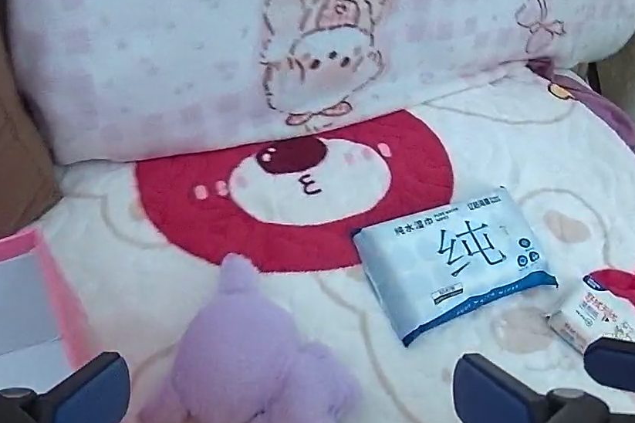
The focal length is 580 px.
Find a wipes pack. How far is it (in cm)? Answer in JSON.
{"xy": [455, 279], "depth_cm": 34.1}
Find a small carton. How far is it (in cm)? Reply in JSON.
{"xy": [594, 323], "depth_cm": 33.0}
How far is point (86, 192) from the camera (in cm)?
38.2
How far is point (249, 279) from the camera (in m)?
0.326
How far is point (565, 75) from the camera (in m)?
0.500
